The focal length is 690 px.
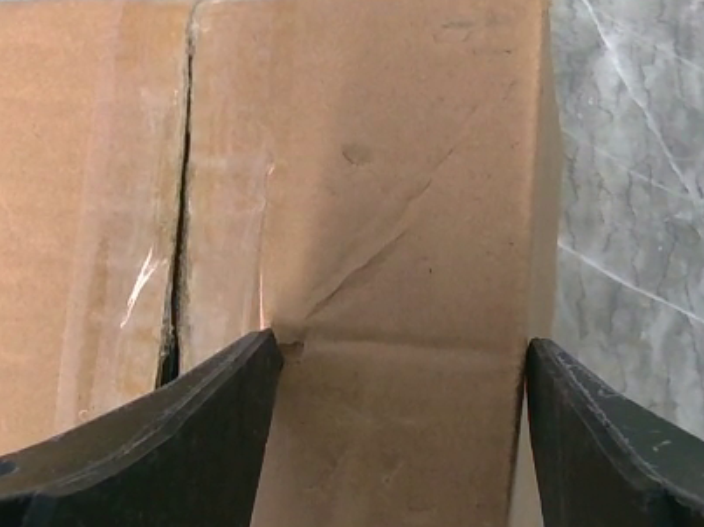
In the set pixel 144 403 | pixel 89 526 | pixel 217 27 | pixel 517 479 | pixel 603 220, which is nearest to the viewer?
pixel 89 526

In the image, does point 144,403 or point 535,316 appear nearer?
point 144,403

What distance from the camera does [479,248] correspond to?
13.6 centimetres

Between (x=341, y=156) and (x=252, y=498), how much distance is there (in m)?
0.072

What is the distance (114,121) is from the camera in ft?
0.546

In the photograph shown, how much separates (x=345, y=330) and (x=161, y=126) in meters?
0.064

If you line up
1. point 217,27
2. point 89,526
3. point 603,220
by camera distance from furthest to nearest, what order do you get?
point 603,220, point 217,27, point 89,526

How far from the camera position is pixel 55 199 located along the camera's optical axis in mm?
170

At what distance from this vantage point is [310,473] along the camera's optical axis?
14.4cm

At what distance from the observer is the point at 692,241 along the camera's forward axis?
0.708 feet

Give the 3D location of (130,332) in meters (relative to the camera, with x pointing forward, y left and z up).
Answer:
(0.160, 0.049, -0.016)

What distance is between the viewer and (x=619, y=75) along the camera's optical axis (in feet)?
0.751

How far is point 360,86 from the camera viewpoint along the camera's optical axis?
147 millimetres

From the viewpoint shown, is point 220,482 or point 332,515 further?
point 332,515

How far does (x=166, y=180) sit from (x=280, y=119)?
0.099 ft

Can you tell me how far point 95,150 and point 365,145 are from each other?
0.066 m

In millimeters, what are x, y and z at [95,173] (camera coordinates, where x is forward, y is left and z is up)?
(167, 59, 21)

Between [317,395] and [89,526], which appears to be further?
[317,395]

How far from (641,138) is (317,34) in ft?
0.423

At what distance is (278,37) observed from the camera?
15.5cm

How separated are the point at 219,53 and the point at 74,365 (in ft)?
0.258

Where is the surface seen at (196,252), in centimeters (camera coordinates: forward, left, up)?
(15.7, 3.4, 0.2)

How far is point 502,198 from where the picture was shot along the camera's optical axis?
135 mm
